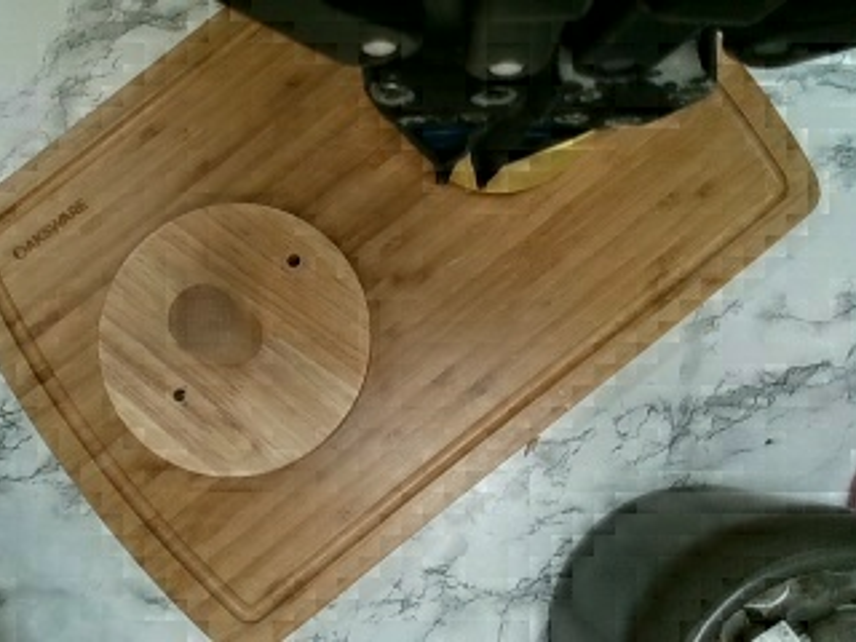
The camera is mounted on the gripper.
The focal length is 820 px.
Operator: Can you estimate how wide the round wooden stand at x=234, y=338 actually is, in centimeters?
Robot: About 13.8 centimeters
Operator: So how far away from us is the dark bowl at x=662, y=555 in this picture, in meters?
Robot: About 0.328 meters
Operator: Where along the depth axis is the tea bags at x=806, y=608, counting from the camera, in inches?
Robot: About 11.6 inches
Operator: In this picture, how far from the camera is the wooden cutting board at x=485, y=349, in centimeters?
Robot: About 43.9 centimeters
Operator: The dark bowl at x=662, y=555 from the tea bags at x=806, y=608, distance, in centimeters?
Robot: About 5.2 centimeters
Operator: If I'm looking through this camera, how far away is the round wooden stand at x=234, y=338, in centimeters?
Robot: About 38.0 centimeters
